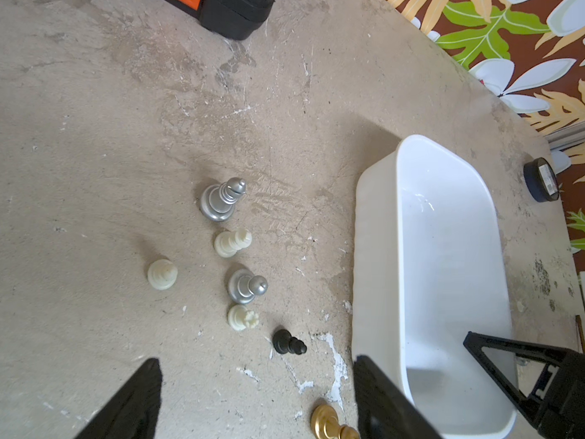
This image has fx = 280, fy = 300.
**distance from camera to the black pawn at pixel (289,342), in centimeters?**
21.9 cm

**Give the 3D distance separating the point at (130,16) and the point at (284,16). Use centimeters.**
17.5 cm

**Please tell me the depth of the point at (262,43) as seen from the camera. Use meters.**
0.295 m

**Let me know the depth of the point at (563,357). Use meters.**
0.259 m

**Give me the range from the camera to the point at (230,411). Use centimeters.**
20.2 cm

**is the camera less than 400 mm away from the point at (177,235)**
yep

